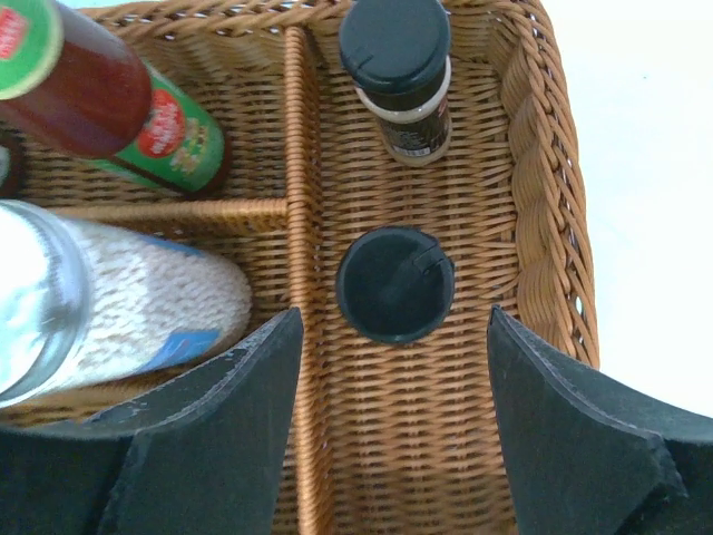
what depth is the wicker tray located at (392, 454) at
Report lengths in mm. Number only. 260
